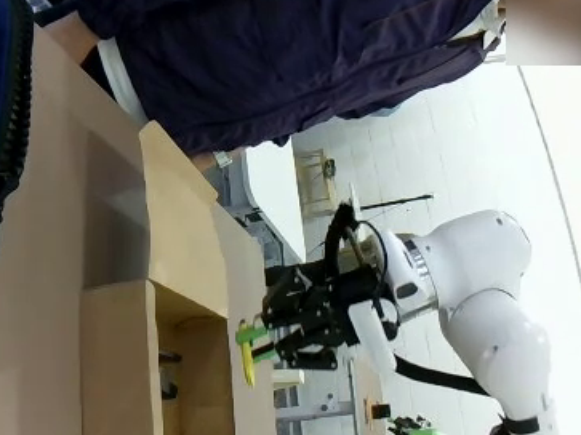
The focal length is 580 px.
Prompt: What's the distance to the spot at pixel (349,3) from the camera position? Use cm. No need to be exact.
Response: 76

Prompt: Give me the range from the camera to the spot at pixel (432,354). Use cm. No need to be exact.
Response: 420

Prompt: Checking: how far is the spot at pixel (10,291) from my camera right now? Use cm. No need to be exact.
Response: 49

